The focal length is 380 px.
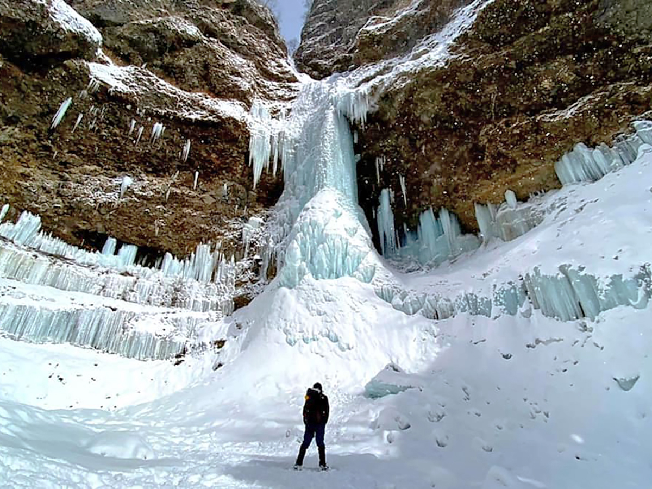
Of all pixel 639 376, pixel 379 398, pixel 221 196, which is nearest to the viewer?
pixel 639 376

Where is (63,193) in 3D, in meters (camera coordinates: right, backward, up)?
(-8.47, -12.39, 1.64)

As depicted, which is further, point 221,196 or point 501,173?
point 221,196

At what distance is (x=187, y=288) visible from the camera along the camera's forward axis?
43.0ft

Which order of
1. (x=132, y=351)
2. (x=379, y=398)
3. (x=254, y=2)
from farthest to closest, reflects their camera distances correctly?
(x=254, y=2), (x=132, y=351), (x=379, y=398)

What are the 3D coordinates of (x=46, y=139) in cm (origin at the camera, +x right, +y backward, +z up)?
(-885, -1220, 334)

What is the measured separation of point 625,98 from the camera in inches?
392

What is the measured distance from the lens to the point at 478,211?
493 inches

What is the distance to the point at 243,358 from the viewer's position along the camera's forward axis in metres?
10.3

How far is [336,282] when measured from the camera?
36.8ft

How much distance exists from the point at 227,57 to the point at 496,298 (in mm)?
13687

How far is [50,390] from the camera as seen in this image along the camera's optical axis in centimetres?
922

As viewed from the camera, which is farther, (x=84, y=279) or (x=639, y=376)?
(x=84, y=279)

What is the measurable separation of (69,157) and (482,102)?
13.4m

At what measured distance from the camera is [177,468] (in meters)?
4.29

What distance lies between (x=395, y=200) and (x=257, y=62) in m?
8.80

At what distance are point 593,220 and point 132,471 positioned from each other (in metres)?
9.48

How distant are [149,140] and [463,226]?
11.2 meters

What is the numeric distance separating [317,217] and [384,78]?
18.3 feet

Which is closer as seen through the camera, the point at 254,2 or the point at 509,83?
the point at 509,83

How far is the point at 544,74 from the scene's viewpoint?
11164 mm

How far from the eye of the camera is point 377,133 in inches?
549

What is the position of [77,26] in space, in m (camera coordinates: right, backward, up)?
(-7.70, -11.91, 6.74)
